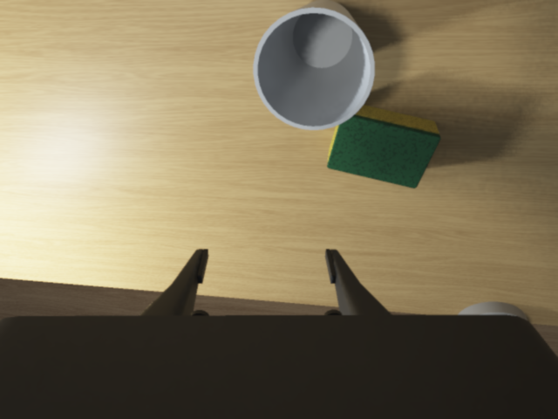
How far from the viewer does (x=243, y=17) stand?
337mm

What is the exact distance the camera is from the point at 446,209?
0.426 metres

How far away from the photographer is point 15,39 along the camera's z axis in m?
0.383

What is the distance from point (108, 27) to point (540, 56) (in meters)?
0.381

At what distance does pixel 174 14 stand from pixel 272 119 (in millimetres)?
129

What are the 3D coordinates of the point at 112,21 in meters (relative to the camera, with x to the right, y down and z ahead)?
(-0.154, -0.174, 0.357)

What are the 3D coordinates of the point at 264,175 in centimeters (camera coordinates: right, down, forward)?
(-1.6, -3.8, 43.6)

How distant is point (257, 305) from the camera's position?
1.774 metres

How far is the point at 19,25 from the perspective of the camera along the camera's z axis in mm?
373

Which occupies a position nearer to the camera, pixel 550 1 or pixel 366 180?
pixel 550 1

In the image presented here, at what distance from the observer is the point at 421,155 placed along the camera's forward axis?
13.95 inches

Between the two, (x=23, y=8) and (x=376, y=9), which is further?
(x=23, y=8)

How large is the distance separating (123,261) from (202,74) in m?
0.325

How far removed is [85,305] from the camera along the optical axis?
2.001 m

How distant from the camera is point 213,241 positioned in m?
0.514

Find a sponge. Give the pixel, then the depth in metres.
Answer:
[384,146], 0.354 metres

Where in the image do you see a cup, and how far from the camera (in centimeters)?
(314, 66), 34.9 centimeters

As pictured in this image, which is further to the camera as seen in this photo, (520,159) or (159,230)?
(159,230)

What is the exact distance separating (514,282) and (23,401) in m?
0.529
